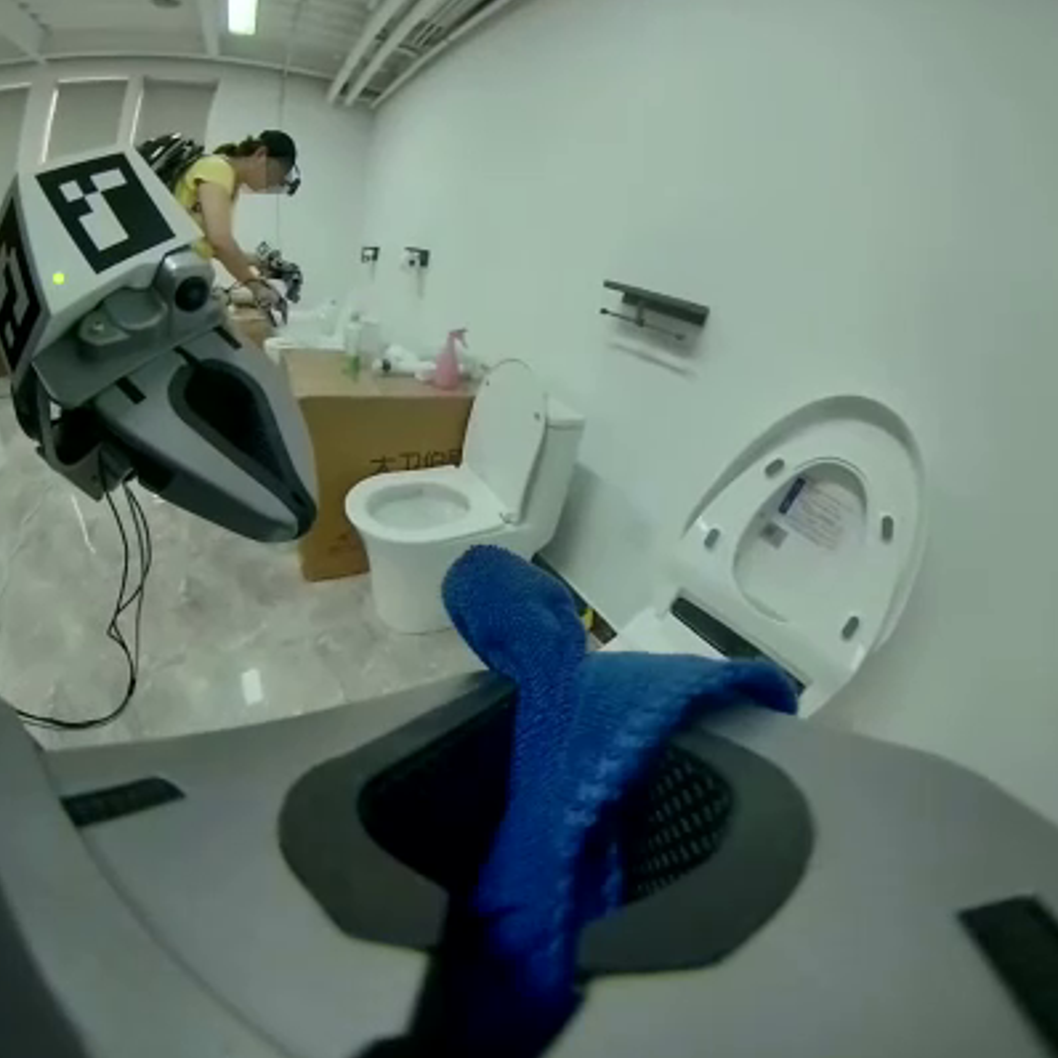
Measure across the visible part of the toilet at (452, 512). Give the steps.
Real span ≈ 74.6 cm
Endpoints: (373, 580), (572, 411)
Span in the image = √((572 − 373)² + (580 − 411)²) = 261 px
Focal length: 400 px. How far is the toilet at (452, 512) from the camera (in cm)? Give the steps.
Distance = focal length × real span ÷ span in the image = 400 × 74.6 ÷ 261 = 114.3 cm
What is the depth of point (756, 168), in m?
0.80
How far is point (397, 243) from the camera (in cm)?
257.0
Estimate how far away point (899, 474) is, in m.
0.61
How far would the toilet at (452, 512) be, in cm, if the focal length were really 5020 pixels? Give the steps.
Distance = focal length × real span ÷ span in the image = 5020 × 74.6 ÷ 261 = 1434.8 cm
